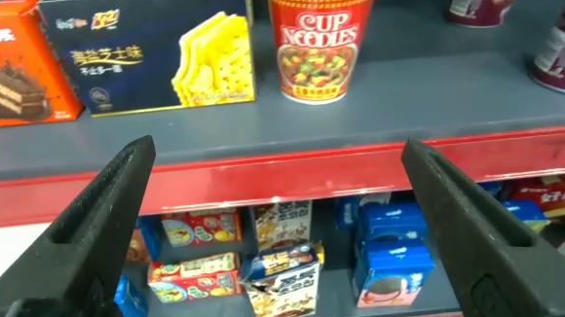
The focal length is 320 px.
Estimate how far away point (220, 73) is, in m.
0.285
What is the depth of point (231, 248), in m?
0.668
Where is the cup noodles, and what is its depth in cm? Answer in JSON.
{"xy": [320, 41], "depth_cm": 25.0}
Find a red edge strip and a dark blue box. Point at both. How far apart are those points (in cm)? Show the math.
Red edge strip: at (282, 177), depth ~ 26.2 cm
Dark blue box: at (152, 51), depth ~ 26.6 cm
Offset across the image ~ 15.2 cm
Depth offset = 26.6 - 26.2 = 0.4 cm
Straight-line distance = sqrt(offset across the image**2 + depth offset**2) = sqrt(15.2**2 + 0.4**2) = 15.2 cm
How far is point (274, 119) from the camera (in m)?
0.288
